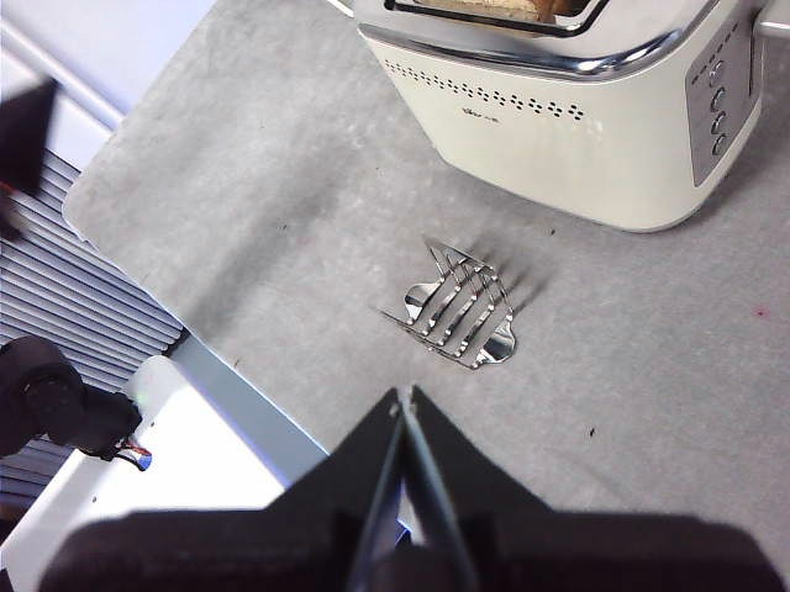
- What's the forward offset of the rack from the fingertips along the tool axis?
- 0.322 meters.
